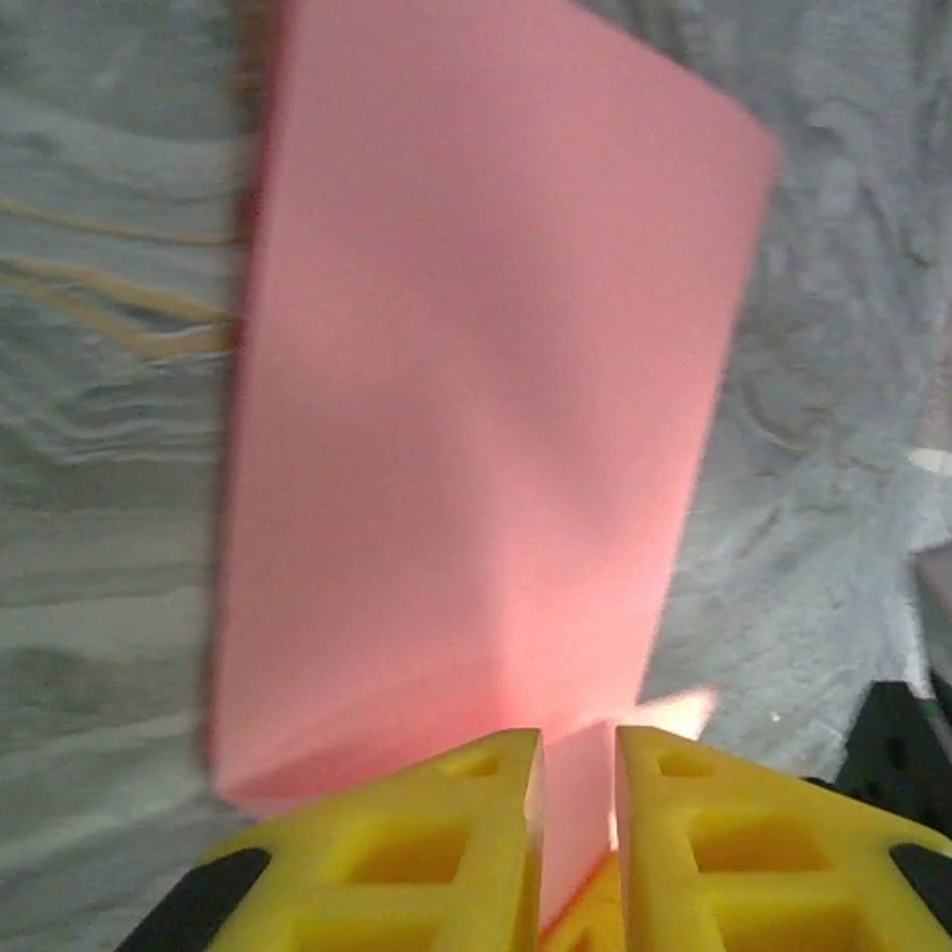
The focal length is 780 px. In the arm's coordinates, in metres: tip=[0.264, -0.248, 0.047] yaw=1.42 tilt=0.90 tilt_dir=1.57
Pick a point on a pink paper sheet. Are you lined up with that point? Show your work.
Pink paper sheet: at (508, 223)
Where the gripper would land if it went straight down: (383, 664)
Error right in the picture ≈ 0.027 m
Error up in the picture ≈ 0.062 m
Picture right, in the arm's axes = (cos(yaw), sin(yaw)) = (cos(1.42), sin(1.42)) = (0.150, 0.989)
Picture up, in the arm's axes = (-sin(yaw), cos(yaw)) = (-0.989, 0.150)
Move = error right × picture right + error up × picture up = 0.027 × (0.150, 0.989) + 0.062 × (-0.989, 0.150) = (-0.057, 0.036) m
Target = tip + move = (0.264, -0.248) + (-0.057, 0.036) = (0.207, -0.212) m
Distance to move = √((-0.057)² + 0.036²) = 0.067 m
Lined up (within 0.02 m)? 0.067 ≥ 0.02, so no
